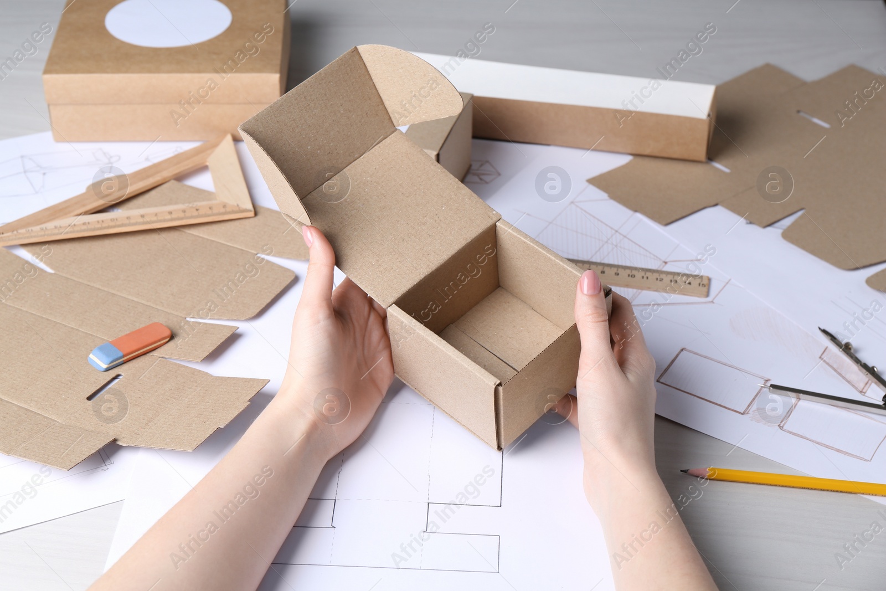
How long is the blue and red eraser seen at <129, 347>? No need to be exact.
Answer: 2 inches
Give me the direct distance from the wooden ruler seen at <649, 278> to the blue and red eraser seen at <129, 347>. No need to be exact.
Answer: 13 inches
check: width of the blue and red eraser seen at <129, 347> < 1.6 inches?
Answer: Yes
